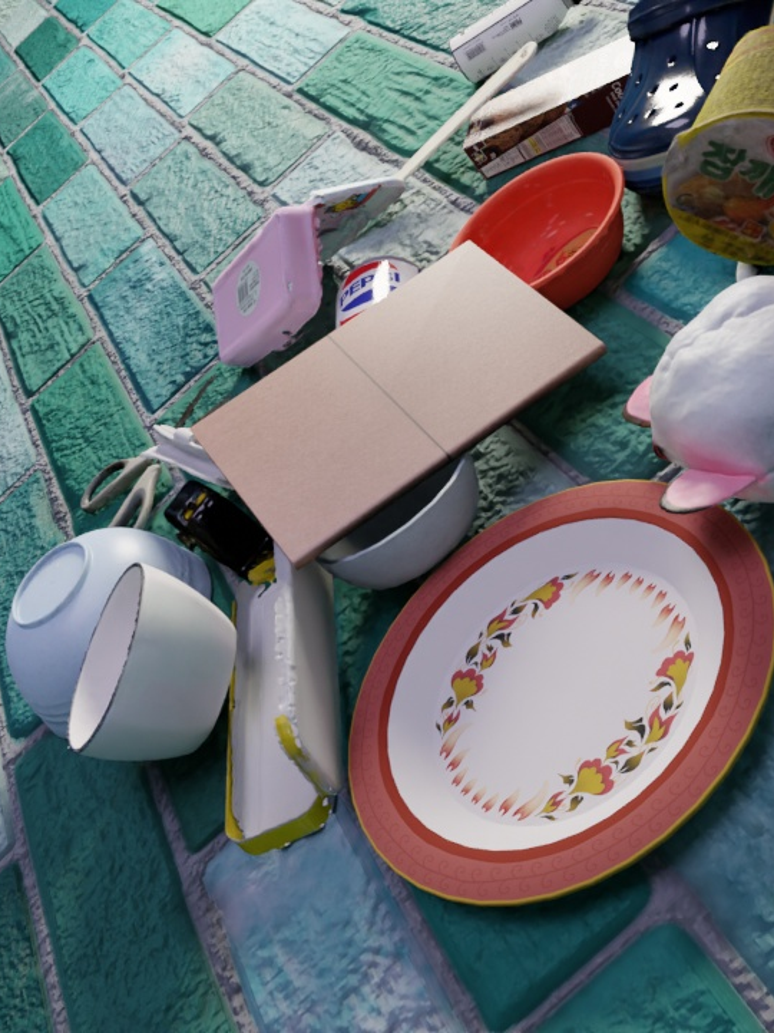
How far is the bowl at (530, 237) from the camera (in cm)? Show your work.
Edge pixels: (603, 154), (531, 286)
Actual span ≈ 9.6 cm
Span in pixels = √((603 − 531)² + (286 − 154)²) = 150 px
Focal length ≈ 1320 px
Distance = focal length × actual span ÷ span in pixels = 1320 × 9.6 ÷ 150 = 84.5 cm
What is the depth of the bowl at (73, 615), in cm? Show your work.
Edge pixels: (29, 708), (192, 552)
Actual span ≈ 14.9 cm
Span in pixels = √((192 − 29)² + (708 − 552)²) = 226 px
Distance = focal length × actual span ÷ span in pixels = 1320 × 14.9 ÷ 226 = 87.0 cm
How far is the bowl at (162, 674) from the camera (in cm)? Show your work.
Edge pixels: (168, 573), (103, 760)
Actual span ≈ 11.5 cm
Span in pixels = √((168 − 103)² + (760 − 573)²) = 198 px
Distance = focal length × actual span ÷ span in pixels = 1320 × 11.5 ÷ 198 = 76.7 cm
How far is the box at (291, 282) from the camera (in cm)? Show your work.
Edge pixels: (386, 177), (230, 366)
Actual span ≈ 18.0 cm
Span in pixels = √((386 − 230)² + (366 − 177)²) = 245 px
Distance = focal length × actual span ÷ span in pixels = 1320 × 18.0 ÷ 245 = 97.0 cm
